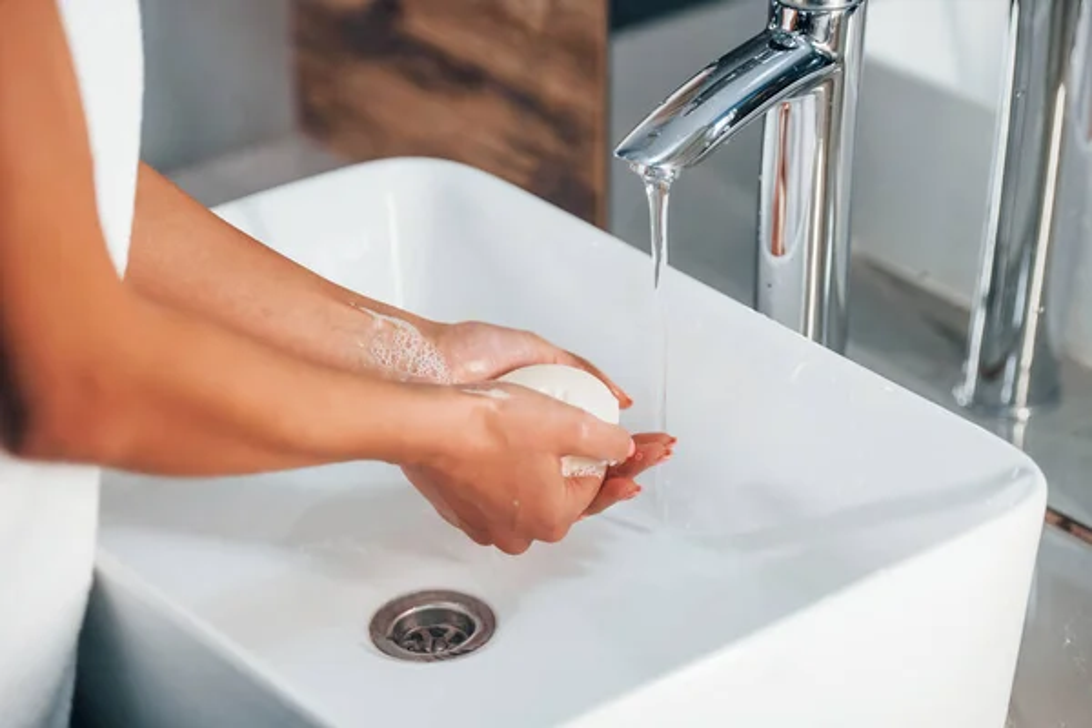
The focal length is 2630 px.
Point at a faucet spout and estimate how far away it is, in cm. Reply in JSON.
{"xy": [725, 101], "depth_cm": 126.2}
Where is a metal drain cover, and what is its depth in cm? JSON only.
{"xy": [432, 626], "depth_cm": 137.6}
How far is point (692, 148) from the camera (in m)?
1.25
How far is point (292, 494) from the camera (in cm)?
145.6
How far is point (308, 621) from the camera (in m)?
1.35
